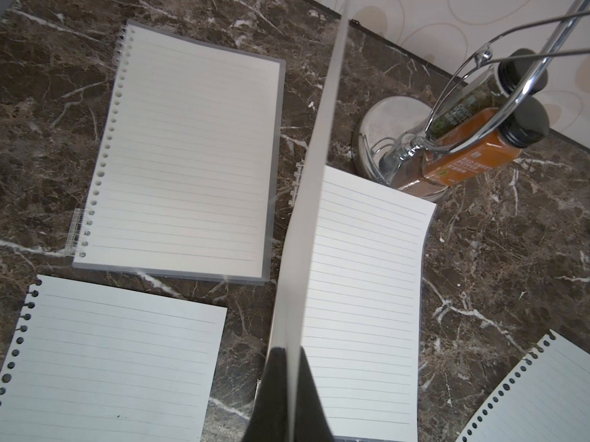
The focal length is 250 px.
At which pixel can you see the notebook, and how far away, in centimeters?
(367, 286), 29.6 centimeters

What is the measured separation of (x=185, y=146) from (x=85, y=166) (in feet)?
0.33

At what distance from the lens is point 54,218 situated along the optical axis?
0.754ft

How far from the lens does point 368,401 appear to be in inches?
10.66

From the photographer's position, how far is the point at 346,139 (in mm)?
329

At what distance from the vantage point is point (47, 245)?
22.4cm

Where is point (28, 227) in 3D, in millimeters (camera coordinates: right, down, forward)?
(-253, 6, 223)

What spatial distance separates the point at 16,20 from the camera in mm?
255

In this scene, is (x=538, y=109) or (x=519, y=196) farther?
(x=519, y=196)

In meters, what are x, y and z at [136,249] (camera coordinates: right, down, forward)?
(-0.156, 0.026, 0.236)

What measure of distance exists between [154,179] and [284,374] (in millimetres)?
243

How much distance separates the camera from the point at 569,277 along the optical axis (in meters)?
0.37

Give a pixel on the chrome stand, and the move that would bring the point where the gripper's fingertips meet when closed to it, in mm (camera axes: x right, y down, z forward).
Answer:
(385,130), offset (118, -158, 224)

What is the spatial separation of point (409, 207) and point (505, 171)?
0.605ft

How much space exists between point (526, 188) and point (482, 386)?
0.28 m

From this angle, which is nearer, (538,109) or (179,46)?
(538,109)

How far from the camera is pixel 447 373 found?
30.0 centimetres

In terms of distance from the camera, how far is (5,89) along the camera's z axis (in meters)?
0.24

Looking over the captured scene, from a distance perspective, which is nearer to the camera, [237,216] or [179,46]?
[237,216]
